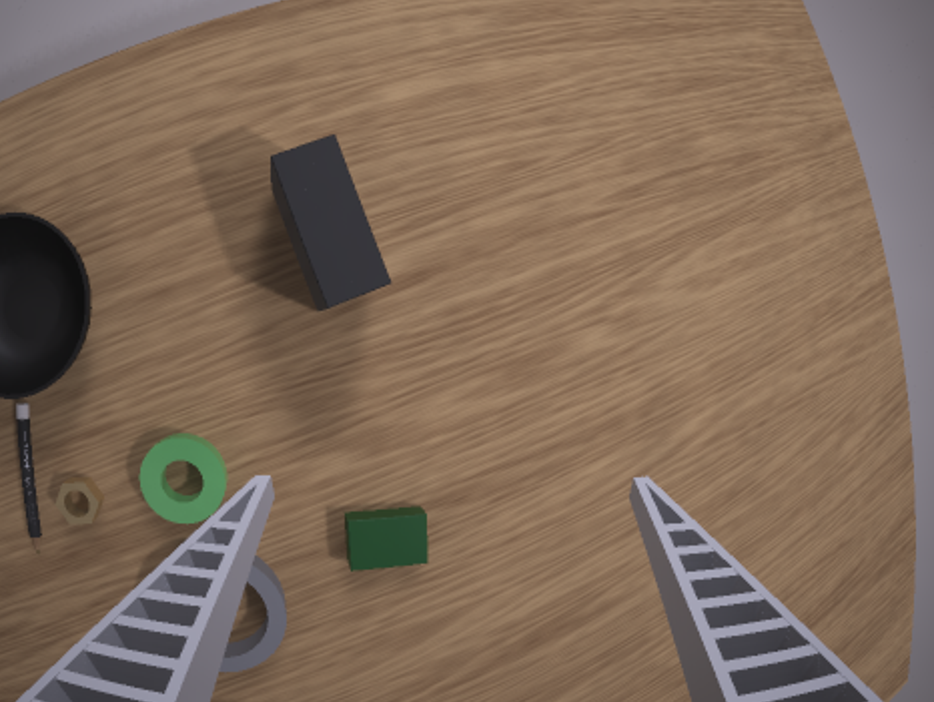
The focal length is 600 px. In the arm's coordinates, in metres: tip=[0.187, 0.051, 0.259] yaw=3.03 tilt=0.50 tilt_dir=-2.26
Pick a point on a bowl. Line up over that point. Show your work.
Bowl: pixel (13, 305)
Spot straight below the gripper: (334, 379)
Gap right in the picture ≈ -0.253 m
Gap up in the picture ≈ 0.055 m
Picture right, in the arm's axes = (cos(yaw), sin(yaw)) = (cos(3.03), sin(3.03)) = (-0.994, 0.111)
Picture up, in the arm's axes = (-sin(yaw), cos(yaw)) = (-0.111, -0.994)
Move = gap right × picture right + gap up × picture up = -0.253 × (-0.994, 0.111) + 0.055 × (-0.111, -0.994) = (0.245, -0.083) m
New position = tip + move = (0.187, 0.051) + (0.245, -0.083) = (0.432, -0.032) m
Distance to move = √(0.245² + (-0.083)²) = 0.259 m
Lined up before the move (within 0.02 m)? 0.259 ≥ 0.02, so no
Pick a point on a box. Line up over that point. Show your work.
Box: pixel (327, 223)
Spot straight below the gripper: (334, 379)
Gap right in the picture ≈ -0.013 m
Gap up in the picture ≈ 0.101 m
Picture right, in the arm's axes = (cos(yaw), sin(yaw)) = (cos(3.03), sin(3.03)) = (-0.994, 0.111)
Picture up, in the arm's axes = (-sin(yaw), cos(yaw)) = (-0.111, -0.994)
Move = gap right × picture right + gap up × picture up = -0.013 × (-0.994, 0.111) + 0.101 × (-0.111, -0.994) = (0.002, -0.102) m
New position = tip + move = (0.187, 0.051) + (0.002, -0.102) = (0.189, -0.051) m
Distance to move = √(0.002² + (-0.102)²) = 0.102 m
Lined up before the move (within 0.02 m)? 0.102 ≥ 0.02, so no
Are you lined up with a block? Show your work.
Block: pixel (385, 538)
Spot straight below the gripper: (334, 379)
Gap right in the picture ≈ 0.035 m
Gap up in the picture ≈ -0.120 m
Picture right, in the arm's axes = (cos(yaw), sin(yaw)) = (cos(3.03), sin(3.03)) = (-0.994, 0.111)
Picture up, in the arm's axes = (-sin(yaw), cos(yaw)) = (-0.111, -0.994)
Move = gap right × picture right + gap up × picture up = 0.035 × (-0.994, 0.111) + (-0.120) × (-0.111, -0.994) = (-0.021, 0.123) m
New position = tip + move = (0.187, 0.051) + (-0.021, 0.123) = (0.166, 0.174) m
Distance to move = √((-0.021)² + 0.123²) = 0.125 m
Lined up (within 0.02 m)? 0.125 ≥ 0.02, so no
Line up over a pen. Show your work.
Pen: pixel (29, 474)
Spot straight below the gripper: (334, 379)
Gap right in the picture ≈ -0.243 m
Gap up in the picture ≈ -0.071 m
Picture right, in the arm's axes = (cos(yaw), sin(yaw)) = (cos(3.03), sin(3.03)) = (-0.994, 0.111)
Picture up, in the arm's axes = (-sin(yaw), cos(yaw)) = (-0.111, -0.994)
Move = gap right × picture right + gap up × picture up = -0.243 × (-0.994, 0.111) + (-0.071) × (-0.111, -0.994) = (0.249, 0.044) m
New position = tip + move = (0.187, 0.051) + (0.249, 0.044) = (0.436, 0.095) m
Distance to move = √(0.249² + 0.044²) = 0.253 m
Lined up before the move (within 0.02 m)? 0.253 ≥ 0.02, so no
